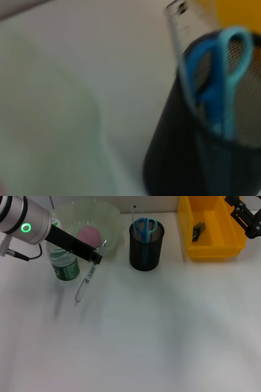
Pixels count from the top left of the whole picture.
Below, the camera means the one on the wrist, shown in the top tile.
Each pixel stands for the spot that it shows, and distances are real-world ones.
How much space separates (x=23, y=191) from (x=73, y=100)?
0.066m

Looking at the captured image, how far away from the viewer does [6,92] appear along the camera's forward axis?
350 mm

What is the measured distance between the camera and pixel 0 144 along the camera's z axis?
35.5 cm

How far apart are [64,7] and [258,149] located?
0.233 m

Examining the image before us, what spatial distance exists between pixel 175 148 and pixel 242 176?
41 millimetres

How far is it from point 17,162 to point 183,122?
0.398 feet

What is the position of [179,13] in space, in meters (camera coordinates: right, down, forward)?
(0.024, -0.041, 0.265)

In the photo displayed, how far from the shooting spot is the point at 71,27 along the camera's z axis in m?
0.433

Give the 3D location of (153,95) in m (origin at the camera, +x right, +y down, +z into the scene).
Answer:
(0.017, -0.002, 0.406)

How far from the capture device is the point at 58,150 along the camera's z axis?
1.085ft

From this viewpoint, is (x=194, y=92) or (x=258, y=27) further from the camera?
(x=258, y=27)

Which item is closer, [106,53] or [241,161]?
[241,161]

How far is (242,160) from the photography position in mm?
279

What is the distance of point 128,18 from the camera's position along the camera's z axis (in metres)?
0.449

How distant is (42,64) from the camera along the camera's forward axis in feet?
1.119

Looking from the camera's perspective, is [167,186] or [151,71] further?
[151,71]

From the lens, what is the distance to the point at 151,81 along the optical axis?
414 mm
